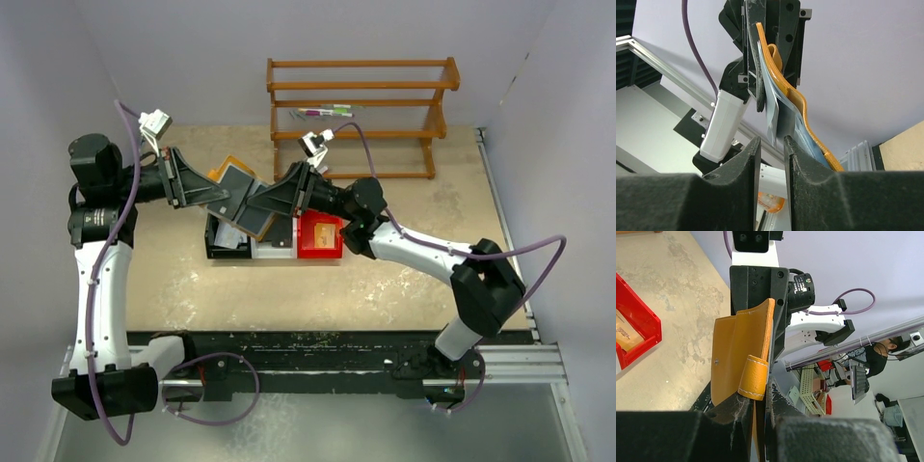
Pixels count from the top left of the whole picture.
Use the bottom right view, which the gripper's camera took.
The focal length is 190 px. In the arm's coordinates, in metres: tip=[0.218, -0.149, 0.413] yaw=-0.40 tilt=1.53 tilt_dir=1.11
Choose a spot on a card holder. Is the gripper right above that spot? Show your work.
Card holder: at (742, 358)
Going straight down, the gripper lands at: (721, 394)
Error right in the picture ≈ -0.022 m (measured parallel to the ground, though from here the point appears right of the landing spot)
Error up in the picture ≈ 0.009 m
Picture right, in the arm's axes = (cos(yaw), sin(yaw)) = (cos(-0.40), sin(-0.40)) = (0.921, -0.389)
Picture up, in the arm's axes = (-sin(yaw), cos(yaw)) = (0.389, 0.921)
Move = error right × picture right + error up × picture up = -0.022 × (0.921, -0.389) + 0.009 × (0.389, 0.921) = (-0.017, 0.017) m
New position = tip + move = (0.218, -0.149) + (-0.017, 0.017) = (0.201, -0.132) m
Length of the move = √((-0.017)² + 0.017²) = 0.024 m
Lined up (within 0.02 m)? 0.024 ≥ 0.02, so no
